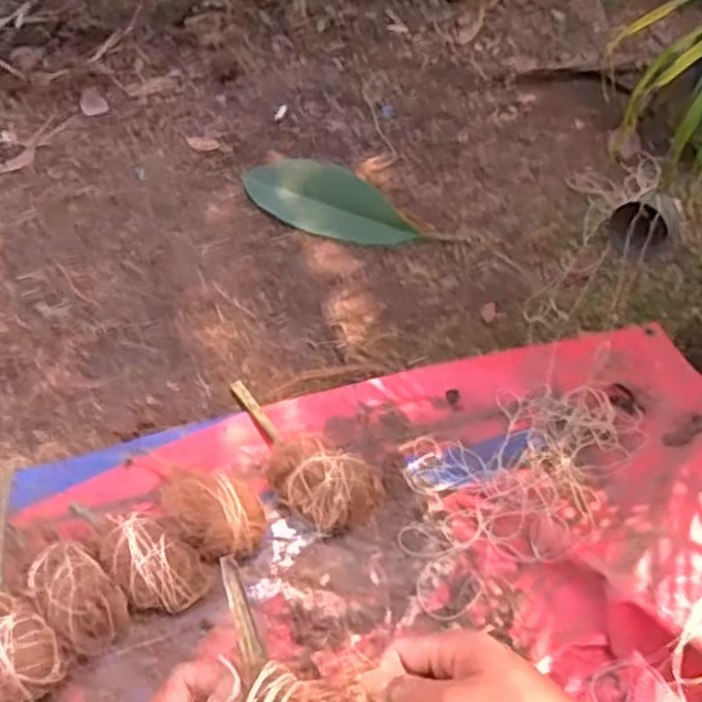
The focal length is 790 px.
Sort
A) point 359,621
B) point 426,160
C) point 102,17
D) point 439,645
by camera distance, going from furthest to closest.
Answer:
point 102,17 → point 426,160 → point 359,621 → point 439,645

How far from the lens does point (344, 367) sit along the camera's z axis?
3.101 ft

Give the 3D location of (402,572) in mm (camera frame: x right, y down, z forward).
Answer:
(49, 211, 755)

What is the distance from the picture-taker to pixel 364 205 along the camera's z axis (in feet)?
3.660

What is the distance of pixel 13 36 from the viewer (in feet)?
4.923

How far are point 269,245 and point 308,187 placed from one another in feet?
0.406

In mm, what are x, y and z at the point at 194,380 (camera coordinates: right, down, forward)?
(-189, 35, 954)

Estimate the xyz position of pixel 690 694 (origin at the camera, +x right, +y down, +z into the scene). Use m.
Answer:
(0.275, 0.279, 0.643)

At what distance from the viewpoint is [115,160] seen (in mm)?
1251

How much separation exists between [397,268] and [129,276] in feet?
1.204

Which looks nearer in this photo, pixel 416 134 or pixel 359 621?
pixel 359 621

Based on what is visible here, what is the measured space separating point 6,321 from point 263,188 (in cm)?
41.3

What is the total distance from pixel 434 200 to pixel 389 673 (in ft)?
2.720

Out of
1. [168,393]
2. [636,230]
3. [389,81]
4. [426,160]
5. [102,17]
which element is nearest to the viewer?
[168,393]

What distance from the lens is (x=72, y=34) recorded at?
149.8 cm

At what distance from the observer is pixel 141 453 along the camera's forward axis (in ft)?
2.815

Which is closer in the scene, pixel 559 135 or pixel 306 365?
pixel 306 365

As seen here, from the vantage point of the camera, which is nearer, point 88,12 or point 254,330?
point 254,330

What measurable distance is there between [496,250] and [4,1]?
3.930 feet

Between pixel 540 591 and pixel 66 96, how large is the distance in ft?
3.772

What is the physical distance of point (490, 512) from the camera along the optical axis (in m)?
0.789

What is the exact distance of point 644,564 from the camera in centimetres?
67.8

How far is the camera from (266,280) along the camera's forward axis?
3.503ft
